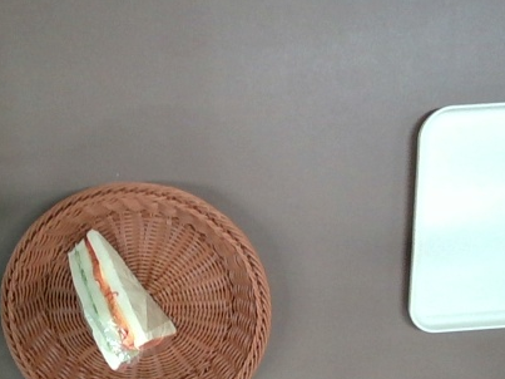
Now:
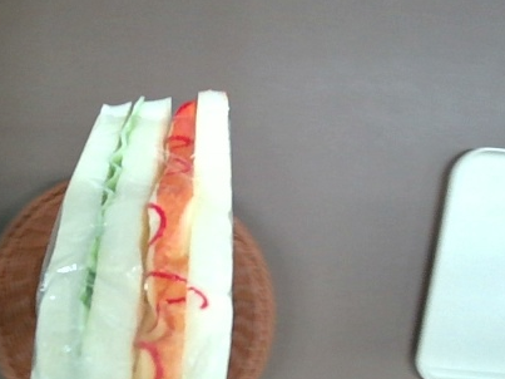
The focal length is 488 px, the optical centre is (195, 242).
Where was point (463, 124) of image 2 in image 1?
[423, 88]
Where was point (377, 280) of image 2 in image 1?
[363, 245]
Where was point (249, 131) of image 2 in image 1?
[222, 125]
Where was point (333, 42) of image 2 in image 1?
[289, 27]
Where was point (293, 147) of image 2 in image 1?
[266, 134]
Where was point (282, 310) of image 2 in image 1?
[279, 286]
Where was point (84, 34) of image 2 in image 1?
[50, 58]
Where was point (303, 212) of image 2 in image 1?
[285, 194]
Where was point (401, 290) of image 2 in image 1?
[386, 251]
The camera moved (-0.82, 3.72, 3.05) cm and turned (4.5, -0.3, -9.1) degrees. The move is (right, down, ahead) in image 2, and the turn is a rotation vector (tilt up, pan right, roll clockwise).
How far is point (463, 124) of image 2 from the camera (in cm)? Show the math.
In image 1: (423, 88)
Lens distortion: small
Corrected for the turn = (423, 88) rotated by (-4.5, 0.3, 9.1) degrees = (440, 166)
Shift in y = 166 - 124 = 42 px
Pixels from centre = 166 - 242 = -76 px
Depth = (focal length × move down - pixels from centre × move ahead) / shift = (488 × 3.72 - (-76) × 3.05) / 42 = (1815.36 - (-231.8)) / 42 = 2047.16 / 42 = 48.7 cm
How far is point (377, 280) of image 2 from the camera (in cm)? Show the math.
In image 1: (363, 245)
Lens distortion: small
Corrected for the turn = (363, 245) rotated by (-4.5, 0.3, 9.1) degrees = (361, 310)
Shift in y = 310 - 280 = 30 px
Pixels from centre = 310 - 242 = 68 px
Depth = (focal length × move down - pixels from centre × move ahead) / shift = (488 × 3.72 - 68 × 3.05) / 30 = (1815.36 - 207.4) / 30 = 1607.96 / 30 = 53.6 cm
